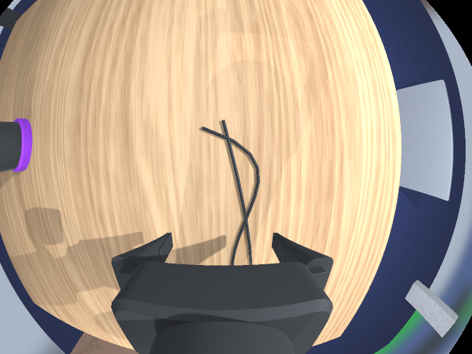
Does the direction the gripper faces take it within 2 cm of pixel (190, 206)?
nope
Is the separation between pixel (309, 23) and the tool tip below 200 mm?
nope
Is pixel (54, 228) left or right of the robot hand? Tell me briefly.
To center on pixel (54, 228), the arm must translate left.
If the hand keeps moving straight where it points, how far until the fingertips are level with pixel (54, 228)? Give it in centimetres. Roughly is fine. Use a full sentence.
The along-axis distance from the fingertips to pixel (54, 228) works out to 4 cm.
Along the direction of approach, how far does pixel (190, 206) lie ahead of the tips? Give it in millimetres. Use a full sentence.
The forward distance from the fingertips along the approach axis to pixel (190, 206) is 37 mm.
